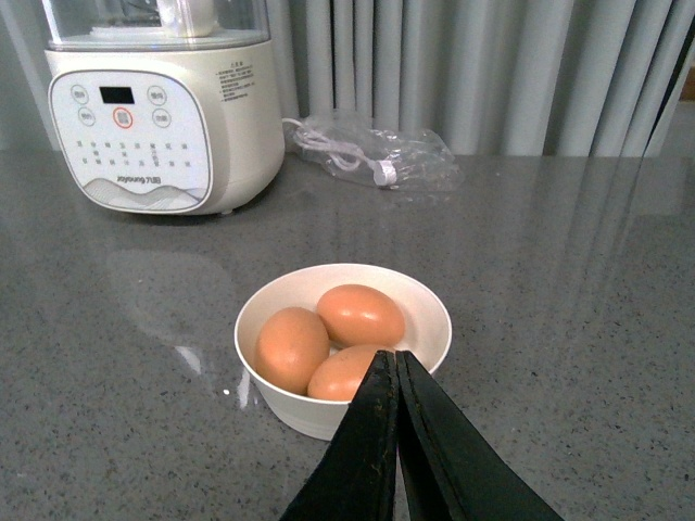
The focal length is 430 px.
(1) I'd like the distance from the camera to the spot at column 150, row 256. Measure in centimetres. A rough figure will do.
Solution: Around 40 centimetres
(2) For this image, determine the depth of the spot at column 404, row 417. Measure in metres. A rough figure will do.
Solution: Around 0.08 metres
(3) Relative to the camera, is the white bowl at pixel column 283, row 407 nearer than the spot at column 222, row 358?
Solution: Yes
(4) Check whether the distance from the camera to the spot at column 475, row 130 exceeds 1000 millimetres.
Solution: No
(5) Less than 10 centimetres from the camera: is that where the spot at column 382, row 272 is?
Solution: No
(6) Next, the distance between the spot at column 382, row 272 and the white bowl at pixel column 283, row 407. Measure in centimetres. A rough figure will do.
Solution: Around 11 centimetres
